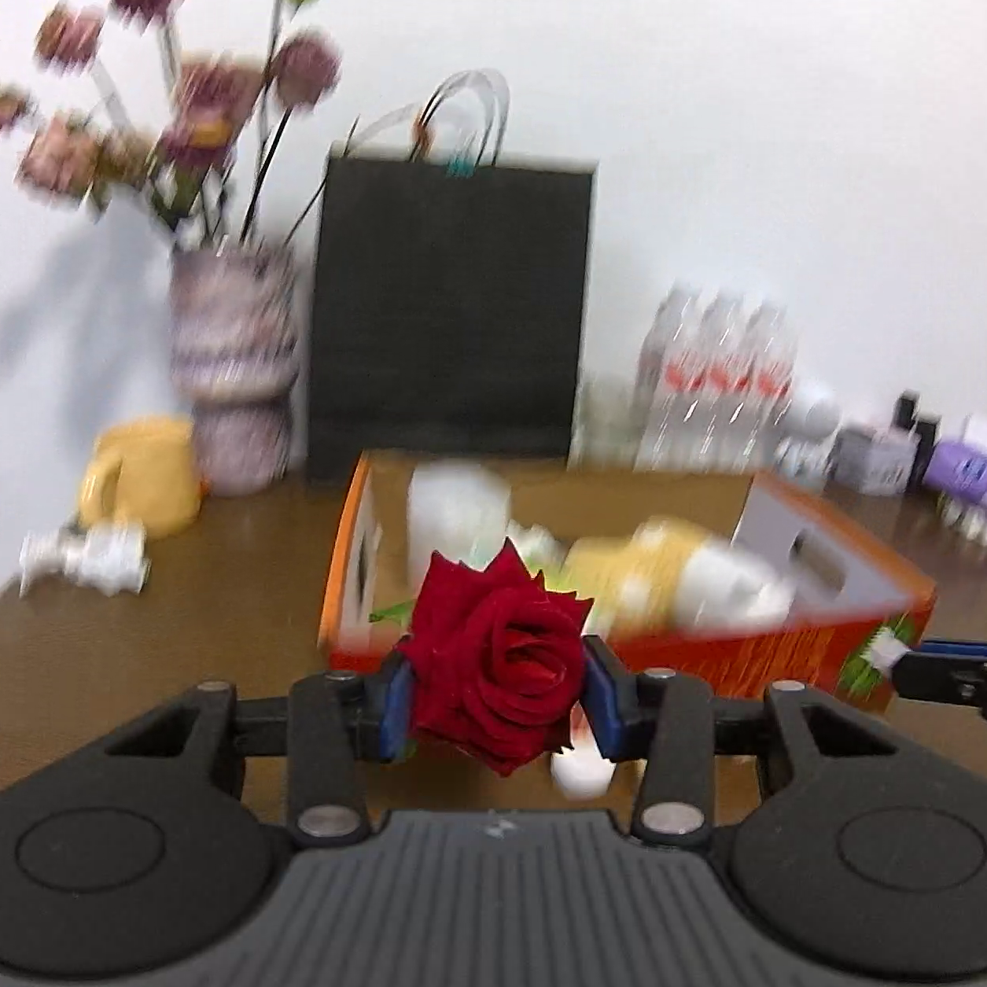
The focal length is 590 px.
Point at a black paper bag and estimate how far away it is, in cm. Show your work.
Location: (447, 324)
Edge pixels: (311, 316), (581, 332)
Size in pixels = √((581 - 311)² + (332 - 316)²) = 270 px
Real size ≈ 25.0 cm
Distance = focal length × real size / size in pixels = 590 × 25.0 / 270 = 54.6 cm
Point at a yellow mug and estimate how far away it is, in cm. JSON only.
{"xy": [141, 476], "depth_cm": 41.8}
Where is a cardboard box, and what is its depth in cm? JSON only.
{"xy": [857, 590], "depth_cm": 34.4}
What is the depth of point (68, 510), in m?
0.618
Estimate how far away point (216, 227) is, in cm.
44.4
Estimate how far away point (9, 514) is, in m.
0.601
